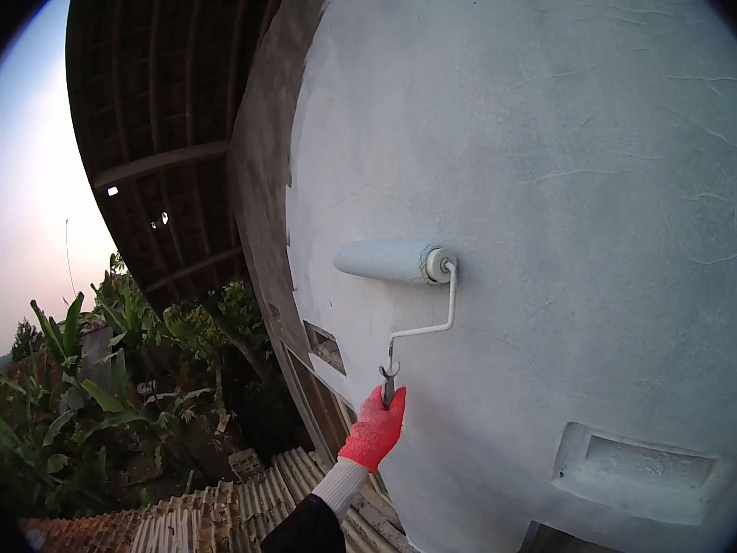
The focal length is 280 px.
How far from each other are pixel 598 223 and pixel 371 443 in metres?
0.39

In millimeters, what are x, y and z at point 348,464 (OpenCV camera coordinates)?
(-31, 267, 338)

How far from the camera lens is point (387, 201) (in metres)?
0.40

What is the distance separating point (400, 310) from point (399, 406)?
0.15 m

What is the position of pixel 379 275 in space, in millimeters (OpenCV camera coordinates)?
(15, -2, 374)

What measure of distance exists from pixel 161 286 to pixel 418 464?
3013mm

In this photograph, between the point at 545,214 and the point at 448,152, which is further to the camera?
the point at 448,152

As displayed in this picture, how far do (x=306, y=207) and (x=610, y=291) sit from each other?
625mm

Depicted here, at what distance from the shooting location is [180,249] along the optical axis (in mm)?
2233

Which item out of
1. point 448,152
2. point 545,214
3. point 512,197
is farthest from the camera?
point 448,152

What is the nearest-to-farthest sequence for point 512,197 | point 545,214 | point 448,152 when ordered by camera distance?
point 545,214 → point 512,197 → point 448,152

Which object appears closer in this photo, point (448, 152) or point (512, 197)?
point (512, 197)

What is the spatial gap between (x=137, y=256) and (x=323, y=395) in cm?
203.5

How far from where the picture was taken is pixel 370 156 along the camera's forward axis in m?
0.40

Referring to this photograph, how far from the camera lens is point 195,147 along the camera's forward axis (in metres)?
1.58

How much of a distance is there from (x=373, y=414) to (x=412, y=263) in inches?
9.13

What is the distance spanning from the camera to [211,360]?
399.4 cm

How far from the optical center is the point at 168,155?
1.53 meters

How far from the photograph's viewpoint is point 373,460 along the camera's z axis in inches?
13.42

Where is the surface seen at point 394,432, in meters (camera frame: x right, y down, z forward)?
(0.038, 0.230, 0.372)

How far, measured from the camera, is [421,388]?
1.480 ft

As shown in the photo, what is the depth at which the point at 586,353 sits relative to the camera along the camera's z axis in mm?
198
